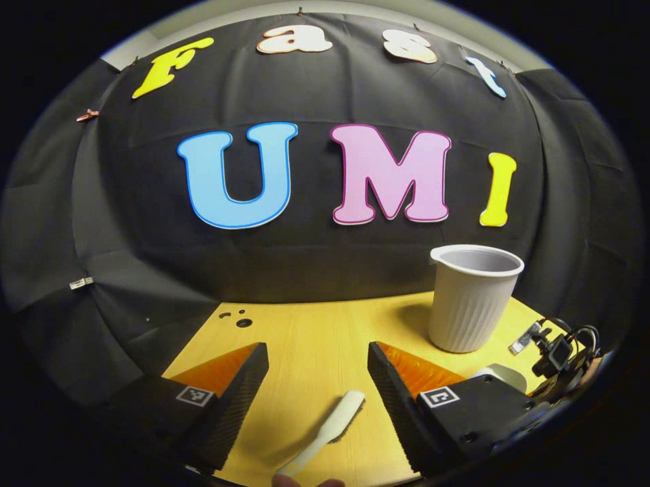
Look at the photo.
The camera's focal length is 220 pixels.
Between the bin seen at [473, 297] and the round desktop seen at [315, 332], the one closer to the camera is the bin.
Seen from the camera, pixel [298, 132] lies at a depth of 0.48 meters.
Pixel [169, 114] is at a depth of 0.39 meters.
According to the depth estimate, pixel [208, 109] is 0.40 meters from the camera.
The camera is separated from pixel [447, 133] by 0.50 meters.
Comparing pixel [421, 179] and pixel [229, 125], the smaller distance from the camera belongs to pixel [229, 125].
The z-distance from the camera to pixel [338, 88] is 0.43 meters.
